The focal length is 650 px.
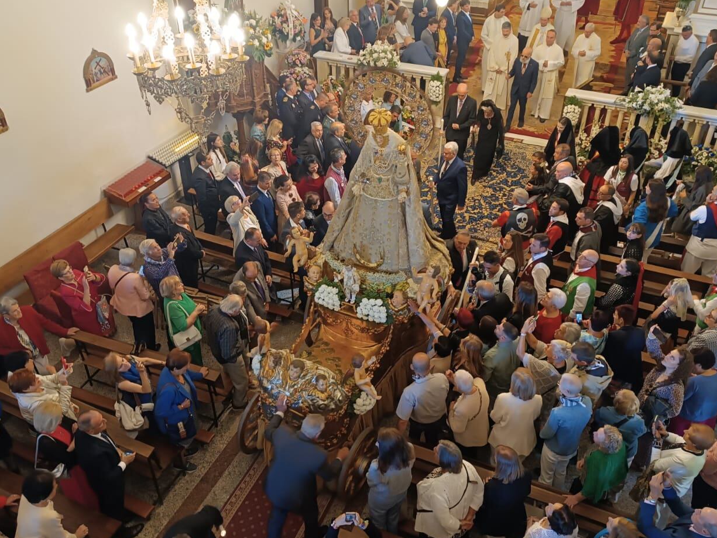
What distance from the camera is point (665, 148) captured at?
10.5 meters

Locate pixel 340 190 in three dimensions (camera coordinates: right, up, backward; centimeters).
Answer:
(-25, 110, -899)

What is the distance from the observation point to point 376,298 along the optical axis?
6.41 metres

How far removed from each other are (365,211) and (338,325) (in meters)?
1.41

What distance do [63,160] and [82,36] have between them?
67.1 inches

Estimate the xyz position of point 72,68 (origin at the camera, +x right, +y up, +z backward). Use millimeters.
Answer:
(-3836, 2689, -8591)

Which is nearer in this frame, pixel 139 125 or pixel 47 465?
pixel 47 465

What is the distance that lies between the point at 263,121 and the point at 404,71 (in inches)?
137

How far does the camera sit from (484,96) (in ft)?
44.3

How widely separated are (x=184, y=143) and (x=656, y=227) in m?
7.32

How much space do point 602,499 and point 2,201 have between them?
755cm

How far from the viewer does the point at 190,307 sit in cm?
672

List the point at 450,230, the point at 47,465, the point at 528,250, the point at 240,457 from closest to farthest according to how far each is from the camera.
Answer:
1. the point at 47,465
2. the point at 240,457
3. the point at 528,250
4. the point at 450,230

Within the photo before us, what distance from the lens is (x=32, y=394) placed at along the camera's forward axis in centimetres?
536

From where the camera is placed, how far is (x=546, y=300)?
6.38 metres

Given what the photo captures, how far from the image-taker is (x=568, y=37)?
14374 millimetres

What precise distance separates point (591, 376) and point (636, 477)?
1468mm

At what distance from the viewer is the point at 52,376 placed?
18.9 feet

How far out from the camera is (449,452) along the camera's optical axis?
4641 mm

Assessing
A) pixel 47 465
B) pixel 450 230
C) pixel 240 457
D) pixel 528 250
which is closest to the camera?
pixel 47 465

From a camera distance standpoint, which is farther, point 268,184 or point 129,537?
point 268,184

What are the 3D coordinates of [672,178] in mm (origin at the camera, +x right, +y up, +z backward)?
(4535, 1304, -9326)
